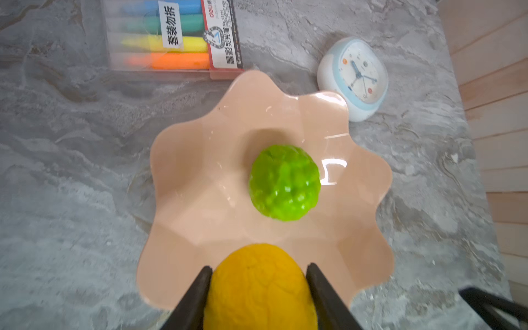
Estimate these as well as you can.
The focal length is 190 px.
Query: Which of the yellow stemmed fruit at column 257, row 288 or the bumpy green ball would a ball rolled straight from the camera at constant speed take longer to hit, if aimed at each in turn?
a. the yellow stemmed fruit
b. the bumpy green ball
Result: b
Query: If a cord tied at the lens exactly reached the bumpy green ball, would it be too short for the yellow stemmed fruit at column 257, row 288?
a. yes
b. no
Result: b
